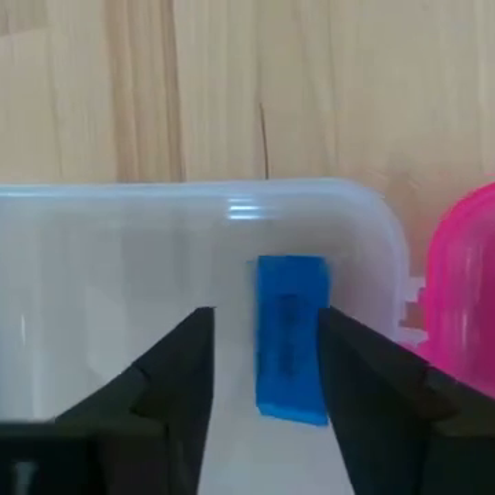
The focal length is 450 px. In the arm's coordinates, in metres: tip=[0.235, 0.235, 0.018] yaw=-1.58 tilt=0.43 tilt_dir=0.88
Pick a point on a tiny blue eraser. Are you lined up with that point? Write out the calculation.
Tiny blue eraser: pixel (289, 337)
Where the gripper would land: (280, 311)
Gap right in the picture ≈ 0.003 m
Gap up in the picture ≈ -0.007 m
Picture right, in the arm's axes = (cos(yaw), sin(yaw)) = (cos(-1.58), sin(-1.58)) = (-0.009, -1.000)
Picture up, in the arm's axes = (-sin(yaw), cos(yaw)) = (1.000, -0.009)
Move = gap right × picture right + gap up × picture up = 0.003 × (-0.009, -1.000) + (-0.007) × (1.000, -0.009) = (-0.007, -0.003) m
New position = tip + move = (0.235, 0.235) + (-0.007, -0.003) = (0.228, 0.232) m
Length of the move = √((-0.007)² + (-0.003)²) = 0.008 m
Lined up (within 0.02 m)? 0.008 < 0.02, so yes
